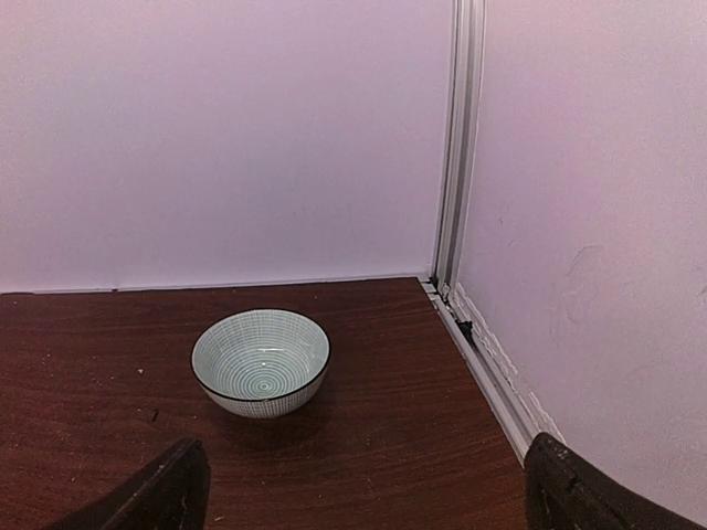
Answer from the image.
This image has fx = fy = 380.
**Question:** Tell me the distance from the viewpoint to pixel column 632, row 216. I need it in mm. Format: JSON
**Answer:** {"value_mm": 216}

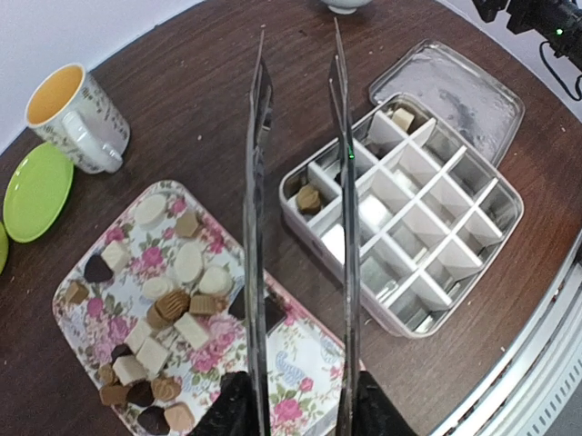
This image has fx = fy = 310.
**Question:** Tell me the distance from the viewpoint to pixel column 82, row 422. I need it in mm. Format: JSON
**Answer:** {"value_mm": 241}

